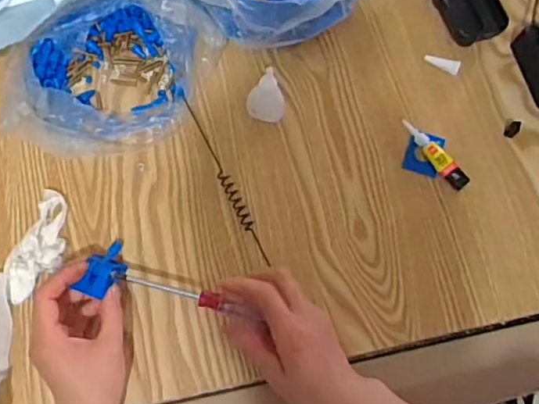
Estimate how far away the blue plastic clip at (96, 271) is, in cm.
49.7
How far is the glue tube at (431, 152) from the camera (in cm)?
53.9
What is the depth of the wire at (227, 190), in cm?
53.3
